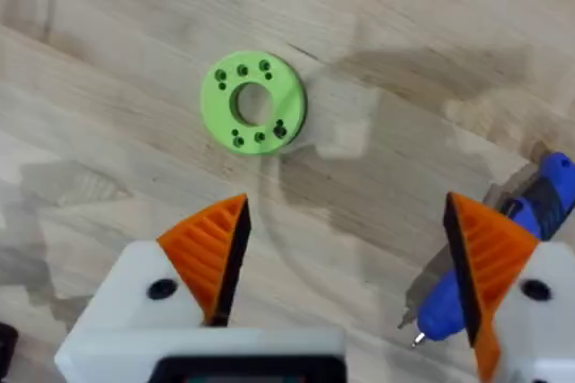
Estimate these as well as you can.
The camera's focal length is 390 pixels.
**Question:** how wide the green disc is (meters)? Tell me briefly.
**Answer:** About 0.088 m across.

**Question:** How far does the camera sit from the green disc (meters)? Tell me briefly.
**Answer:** It's about 0.331 m away.

